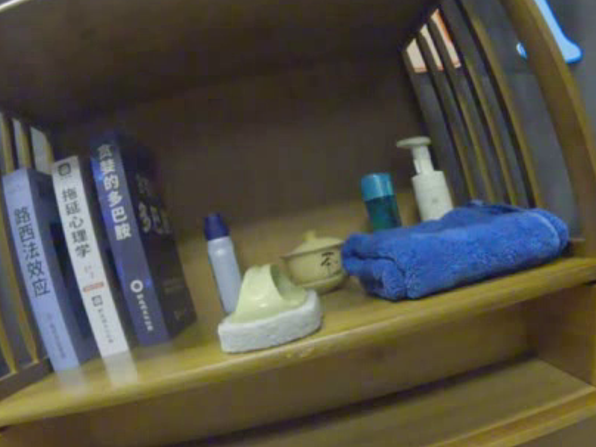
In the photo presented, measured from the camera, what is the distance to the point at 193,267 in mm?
671

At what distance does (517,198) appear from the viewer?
0.481 metres

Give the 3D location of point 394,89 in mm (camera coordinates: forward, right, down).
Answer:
(714, 142, -243)

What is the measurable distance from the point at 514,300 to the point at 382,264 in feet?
0.373

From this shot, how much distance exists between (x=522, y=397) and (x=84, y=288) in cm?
47.0

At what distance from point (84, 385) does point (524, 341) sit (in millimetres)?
431

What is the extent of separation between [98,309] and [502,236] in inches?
16.68

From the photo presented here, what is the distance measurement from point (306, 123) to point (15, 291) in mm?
466

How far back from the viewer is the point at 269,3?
0.502 m

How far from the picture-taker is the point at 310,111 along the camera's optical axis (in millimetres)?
704

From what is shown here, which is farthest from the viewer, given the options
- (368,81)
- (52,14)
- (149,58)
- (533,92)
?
(533,92)

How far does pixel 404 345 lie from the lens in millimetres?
448

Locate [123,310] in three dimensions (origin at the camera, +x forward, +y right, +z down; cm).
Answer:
(51.4, -19.9, 10.5)

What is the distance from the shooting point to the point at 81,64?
51.5 centimetres

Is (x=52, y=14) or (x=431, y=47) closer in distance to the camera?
(x=52, y=14)

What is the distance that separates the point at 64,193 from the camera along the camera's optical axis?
0.510 metres

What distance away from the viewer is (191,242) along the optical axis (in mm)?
674

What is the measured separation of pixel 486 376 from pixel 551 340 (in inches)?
3.11

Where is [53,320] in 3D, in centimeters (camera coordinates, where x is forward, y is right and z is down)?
(47.6, -27.2, 10.9)

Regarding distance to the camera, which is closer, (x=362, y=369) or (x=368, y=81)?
(x=362, y=369)

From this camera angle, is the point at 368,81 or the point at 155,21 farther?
the point at 368,81

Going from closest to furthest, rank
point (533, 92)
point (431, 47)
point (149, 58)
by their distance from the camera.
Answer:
1. point (149, 58)
2. point (431, 47)
3. point (533, 92)

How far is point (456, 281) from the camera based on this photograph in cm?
36.3
